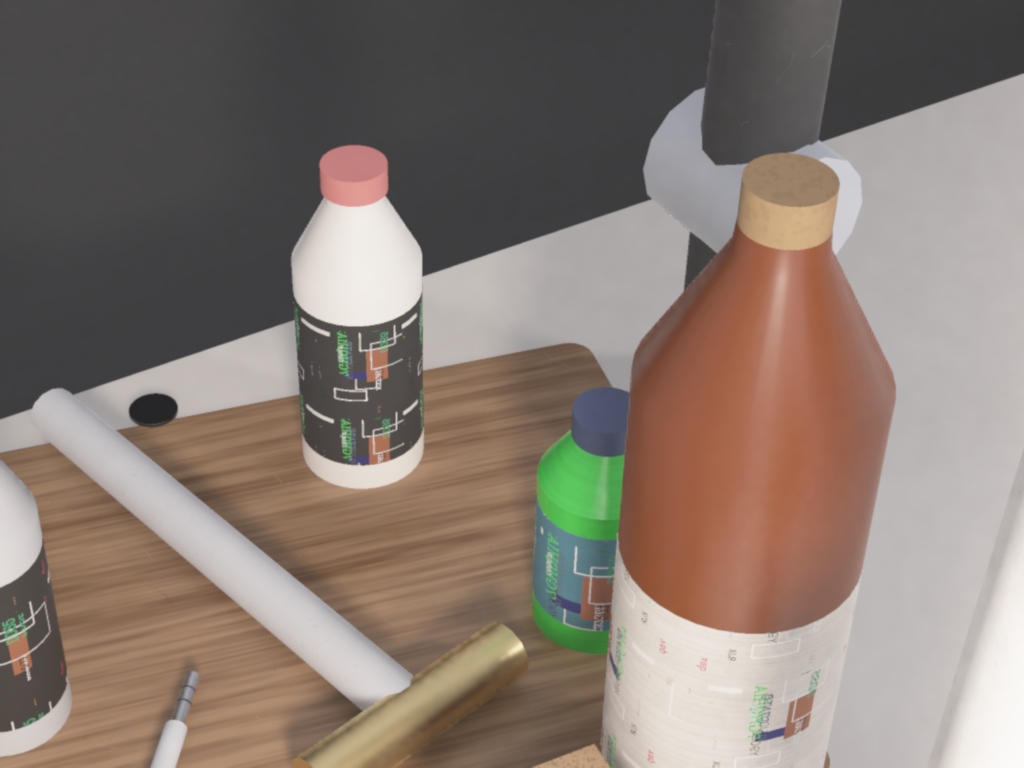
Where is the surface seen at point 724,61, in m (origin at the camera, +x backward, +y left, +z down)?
(-0.809, -0.090, -0.137)

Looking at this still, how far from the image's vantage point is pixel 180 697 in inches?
32.15

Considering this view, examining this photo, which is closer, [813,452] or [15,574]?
[813,452]

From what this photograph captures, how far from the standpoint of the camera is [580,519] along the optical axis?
802 mm

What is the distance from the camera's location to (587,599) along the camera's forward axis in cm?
83.0

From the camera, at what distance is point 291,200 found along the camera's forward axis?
1.385 m

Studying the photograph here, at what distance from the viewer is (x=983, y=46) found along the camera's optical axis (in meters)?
1.710

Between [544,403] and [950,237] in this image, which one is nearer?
[544,403]

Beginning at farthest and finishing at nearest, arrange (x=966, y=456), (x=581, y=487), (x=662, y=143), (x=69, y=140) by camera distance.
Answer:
(x=69, y=140)
(x=966, y=456)
(x=662, y=143)
(x=581, y=487)

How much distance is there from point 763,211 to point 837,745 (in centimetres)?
32.0

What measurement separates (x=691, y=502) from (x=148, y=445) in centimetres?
40.6

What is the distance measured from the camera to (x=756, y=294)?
0.594m

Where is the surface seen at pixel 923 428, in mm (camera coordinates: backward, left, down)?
(-977, -210, 23)

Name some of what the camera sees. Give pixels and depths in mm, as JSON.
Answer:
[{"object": "coin", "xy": [153, 410], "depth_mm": 969}, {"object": "bottle", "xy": [580, 523], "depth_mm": 803}]

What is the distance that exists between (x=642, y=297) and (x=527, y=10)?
1.370 ft

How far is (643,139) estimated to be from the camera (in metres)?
1.545

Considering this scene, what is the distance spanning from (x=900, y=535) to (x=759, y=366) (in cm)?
34.6

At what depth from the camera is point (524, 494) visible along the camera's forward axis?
3.054 ft
